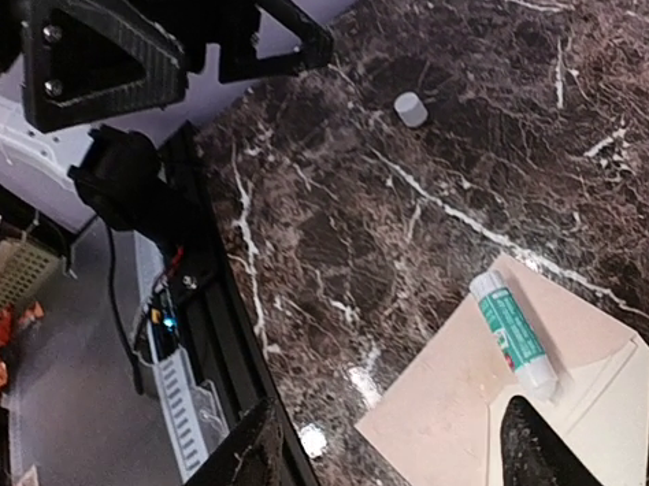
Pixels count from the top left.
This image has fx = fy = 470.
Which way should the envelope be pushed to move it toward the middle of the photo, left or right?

left

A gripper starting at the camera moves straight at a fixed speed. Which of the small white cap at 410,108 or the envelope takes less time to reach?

the envelope

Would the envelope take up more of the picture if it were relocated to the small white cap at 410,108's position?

no

